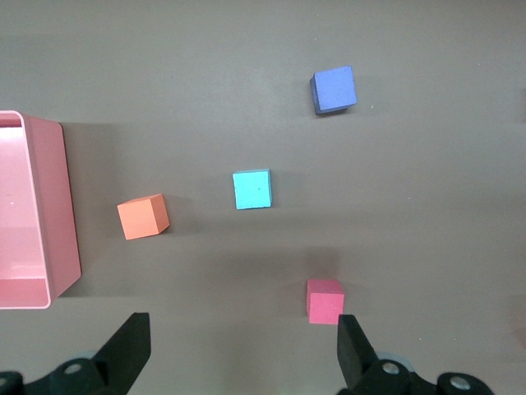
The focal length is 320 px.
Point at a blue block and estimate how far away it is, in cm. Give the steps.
Location: (331, 85)
Edge pixels: (329, 70), (337, 109)
Apparent size = √((337 - 329)² + (109 - 70)²) = 40 px
Physical size ≈ 6.1 cm
Depth = focal length · physical size / apparent size = 320 · 6.1 / 40 = 48.8 cm
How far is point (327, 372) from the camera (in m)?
0.648
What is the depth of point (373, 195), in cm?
58.3
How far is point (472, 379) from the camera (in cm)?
9.7
